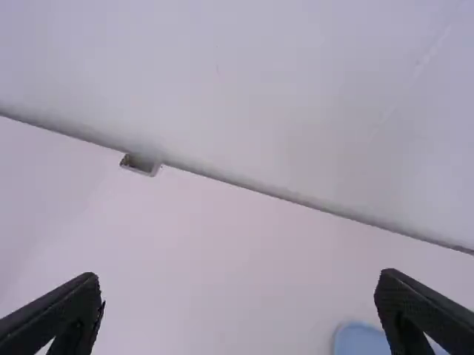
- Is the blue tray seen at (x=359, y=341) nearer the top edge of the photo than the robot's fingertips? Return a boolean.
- false
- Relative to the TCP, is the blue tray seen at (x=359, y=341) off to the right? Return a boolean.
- true
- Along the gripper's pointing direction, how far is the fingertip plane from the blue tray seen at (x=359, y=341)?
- 17.8 centimetres
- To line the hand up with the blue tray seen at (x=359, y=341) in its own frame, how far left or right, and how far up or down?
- 15.8 centimetres right, 28.1 centimetres down
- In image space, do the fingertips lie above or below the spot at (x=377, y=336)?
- above
